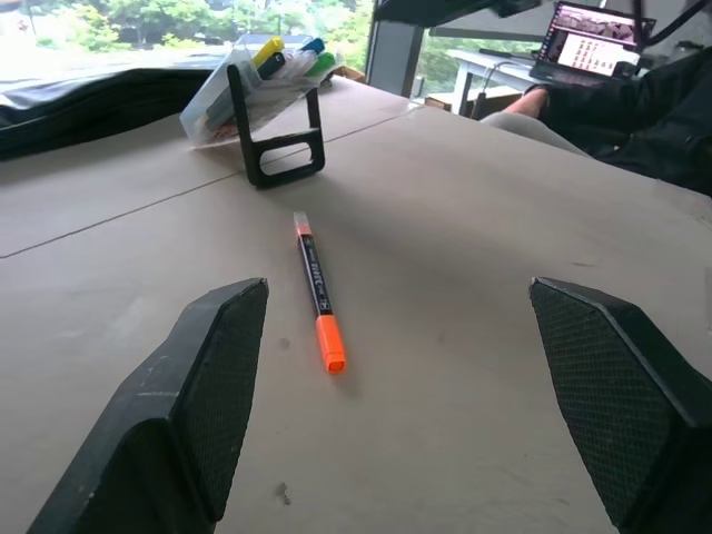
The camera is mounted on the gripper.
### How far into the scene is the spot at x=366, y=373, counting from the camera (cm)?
Around 21.1 cm.

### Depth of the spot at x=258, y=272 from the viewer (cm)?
Around 26.6 cm.

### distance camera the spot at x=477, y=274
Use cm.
Around 29.9 cm.

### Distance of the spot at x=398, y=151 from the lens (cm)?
Around 48.0 cm.

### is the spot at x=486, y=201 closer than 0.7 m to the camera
Yes.

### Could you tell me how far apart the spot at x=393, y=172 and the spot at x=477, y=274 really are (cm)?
Around 17.0 cm.

